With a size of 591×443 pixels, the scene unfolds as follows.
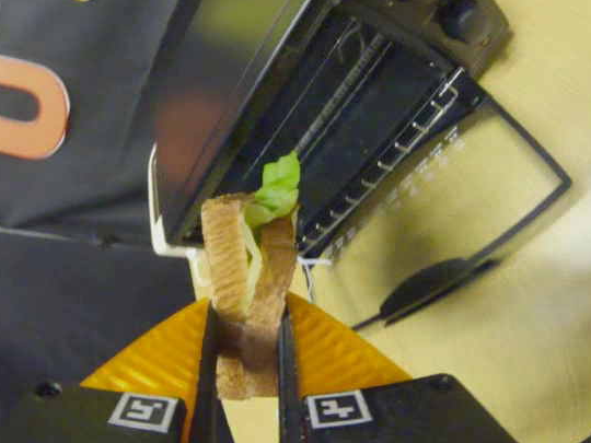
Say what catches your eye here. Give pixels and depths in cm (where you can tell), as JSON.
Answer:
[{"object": "black toaster oven", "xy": [303, 57], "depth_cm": 18.7}, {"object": "wire rack", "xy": [380, 155]}, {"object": "sandwich", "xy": [248, 276]}, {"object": "orange plate", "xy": [325, 352], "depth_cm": 10.5}]

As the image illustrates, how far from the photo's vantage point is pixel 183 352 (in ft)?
0.330

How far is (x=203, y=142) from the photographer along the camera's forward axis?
251 millimetres

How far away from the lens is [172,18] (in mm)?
515

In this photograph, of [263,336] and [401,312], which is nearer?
[263,336]

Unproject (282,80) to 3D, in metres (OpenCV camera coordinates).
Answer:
(-0.006, -0.095, 0.197)

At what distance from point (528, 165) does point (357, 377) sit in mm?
219

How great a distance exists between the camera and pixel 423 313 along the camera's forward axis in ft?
0.949

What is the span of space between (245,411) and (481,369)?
417mm

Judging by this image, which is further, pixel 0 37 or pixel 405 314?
pixel 0 37

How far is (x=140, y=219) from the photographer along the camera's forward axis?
3.031 feet

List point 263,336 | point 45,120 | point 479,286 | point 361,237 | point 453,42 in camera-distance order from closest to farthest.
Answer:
point 263,336 < point 453,42 < point 479,286 < point 361,237 < point 45,120

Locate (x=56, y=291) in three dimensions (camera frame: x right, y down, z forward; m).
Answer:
(-0.653, 0.255, 0.831)

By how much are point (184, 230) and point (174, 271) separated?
788mm

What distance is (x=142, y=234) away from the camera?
3.204 ft

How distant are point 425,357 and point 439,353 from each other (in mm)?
16

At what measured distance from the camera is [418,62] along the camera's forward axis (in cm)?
21.6

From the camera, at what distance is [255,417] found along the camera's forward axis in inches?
18.84
